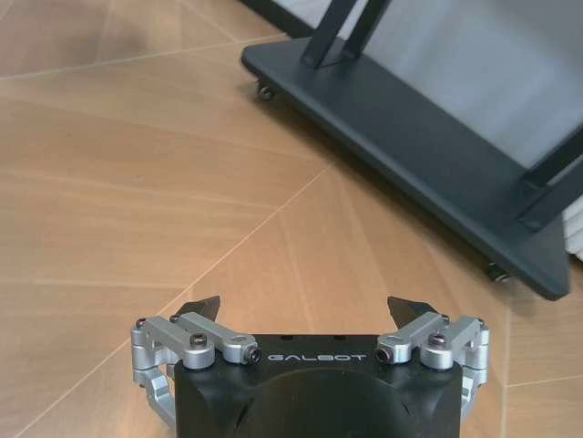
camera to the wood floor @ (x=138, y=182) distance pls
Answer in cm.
42.3 cm.
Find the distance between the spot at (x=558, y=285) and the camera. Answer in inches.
19.8 in.
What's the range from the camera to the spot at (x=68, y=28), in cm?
57.8 cm.
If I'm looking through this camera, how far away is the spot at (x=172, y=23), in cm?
73.7 cm.
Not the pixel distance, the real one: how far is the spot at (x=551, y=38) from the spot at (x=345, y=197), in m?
0.578 m.
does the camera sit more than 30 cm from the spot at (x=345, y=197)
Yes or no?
Yes.
